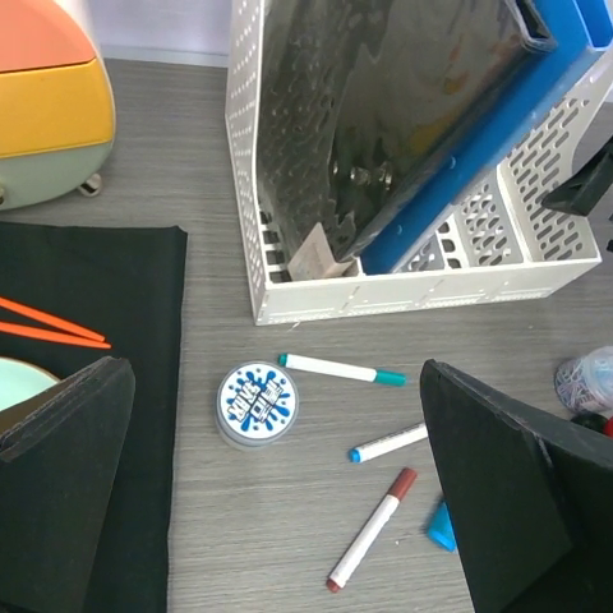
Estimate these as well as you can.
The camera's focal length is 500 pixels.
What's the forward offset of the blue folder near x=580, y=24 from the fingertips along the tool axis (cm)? ~16.8 cm
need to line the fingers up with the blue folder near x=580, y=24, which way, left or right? Right
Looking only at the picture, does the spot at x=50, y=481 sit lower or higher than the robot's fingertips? Lower
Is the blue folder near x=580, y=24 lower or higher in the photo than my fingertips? Higher
